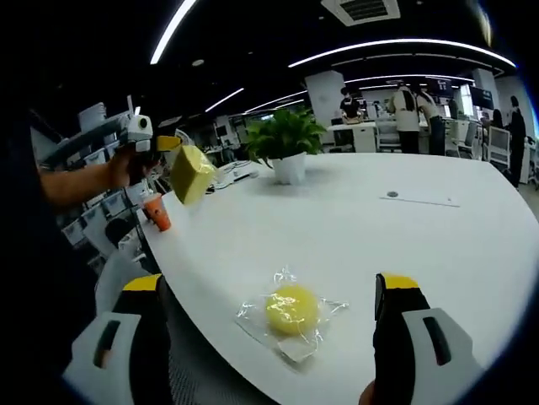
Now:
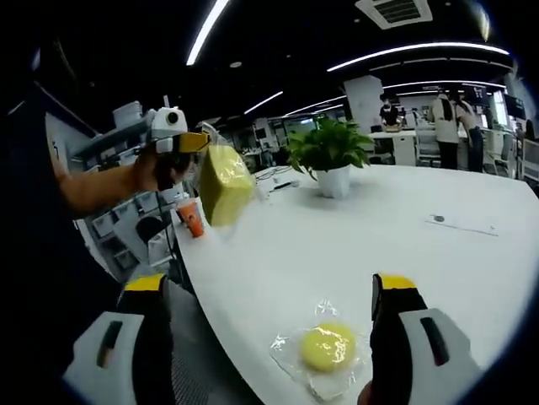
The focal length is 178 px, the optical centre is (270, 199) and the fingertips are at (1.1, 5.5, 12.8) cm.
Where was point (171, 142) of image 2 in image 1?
[149, 143]
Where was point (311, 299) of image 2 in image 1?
[272, 269]
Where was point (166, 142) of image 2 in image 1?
[145, 143]
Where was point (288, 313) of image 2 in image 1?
[250, 284]
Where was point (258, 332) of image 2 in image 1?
[225, 304]
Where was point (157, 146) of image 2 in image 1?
[136, 146]
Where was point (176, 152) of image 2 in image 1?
[153, 150]
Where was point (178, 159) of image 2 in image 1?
[152, 156]
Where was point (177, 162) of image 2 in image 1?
[151, 159]
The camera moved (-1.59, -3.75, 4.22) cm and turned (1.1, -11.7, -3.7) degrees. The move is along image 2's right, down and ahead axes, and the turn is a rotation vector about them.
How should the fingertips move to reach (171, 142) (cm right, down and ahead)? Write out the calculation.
In image 1: (149, 143)
Lens distortion: too large to triangulate
Estimated depth ~ 22.2 cm
Right of the camera ~ -14.6 cm
Down from the camera ~ -8.4 cm
From the fingertips = (right, down, depth) - fingertips = (-14.6, -8.4, 22.2) - (1.1, 5.5, 12.8) = (-15.7, -13.9, 9.4) cm
Would the fingertips close on that exact spot? no
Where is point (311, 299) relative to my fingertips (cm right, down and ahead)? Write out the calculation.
In image 1: (272, 269)
Lens distortion: too large to triangulate
Estimated depth ~ 30.3 cm
Right of the camera ~ 8.0 cm
Down from the camera ~ 19.6 cm
From the fingertips = (right, down, depth) - fingertips = (8.0, 19.6, 30.3) - (1.1, 5.5, 12.8) = (6.9, 14.1, 17.5) cm
Would the fingertips close on that exact spot? no
